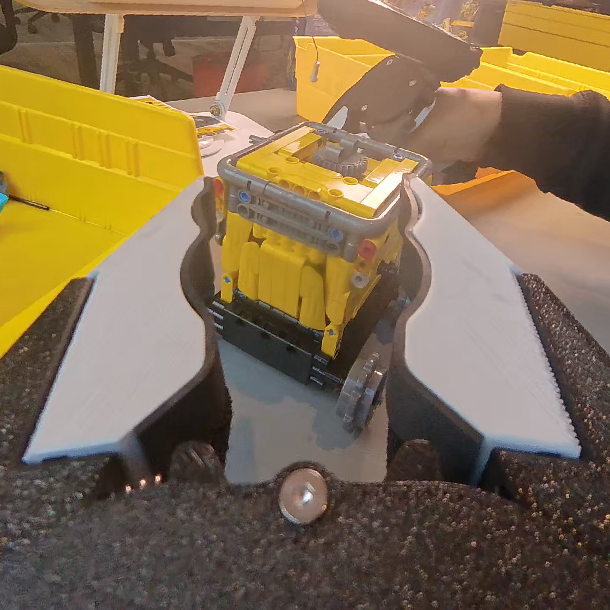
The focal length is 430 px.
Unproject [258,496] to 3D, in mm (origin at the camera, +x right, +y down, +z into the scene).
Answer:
(-5, 22, 58)

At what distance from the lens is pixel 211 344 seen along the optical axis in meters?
0.080

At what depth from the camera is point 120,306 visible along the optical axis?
8.7cm

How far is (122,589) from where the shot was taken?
0.170ft

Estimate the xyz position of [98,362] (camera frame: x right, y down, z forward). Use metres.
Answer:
(-0.035, 0.008, 0.077)

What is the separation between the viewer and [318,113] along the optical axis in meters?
0.533

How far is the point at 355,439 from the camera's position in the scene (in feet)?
0.759

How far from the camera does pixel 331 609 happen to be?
0.164 ft

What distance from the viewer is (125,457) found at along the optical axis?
0.067 meters

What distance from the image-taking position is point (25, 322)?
7.58 inches

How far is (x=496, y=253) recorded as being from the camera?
98 mm

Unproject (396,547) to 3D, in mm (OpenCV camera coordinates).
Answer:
(10, 26, 54)
